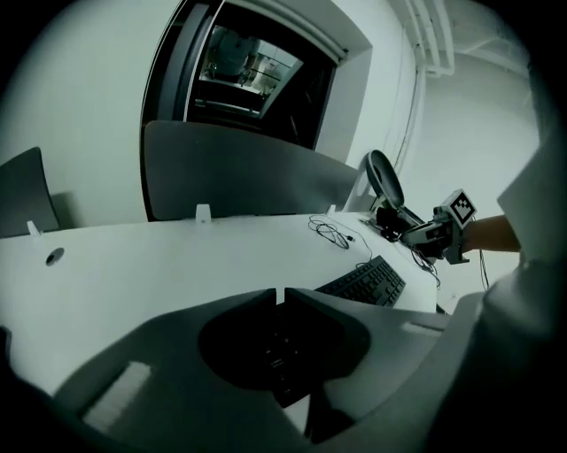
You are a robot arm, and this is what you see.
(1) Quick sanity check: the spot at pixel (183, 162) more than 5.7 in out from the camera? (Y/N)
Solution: Y
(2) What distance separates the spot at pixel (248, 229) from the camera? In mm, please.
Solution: 381
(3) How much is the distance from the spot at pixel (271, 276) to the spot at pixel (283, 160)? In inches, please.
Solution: 12.5
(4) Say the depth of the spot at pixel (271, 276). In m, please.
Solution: 0.258
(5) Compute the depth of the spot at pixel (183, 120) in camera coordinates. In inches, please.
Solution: 12.9
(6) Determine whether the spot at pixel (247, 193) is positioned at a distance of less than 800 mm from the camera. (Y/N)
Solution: Y
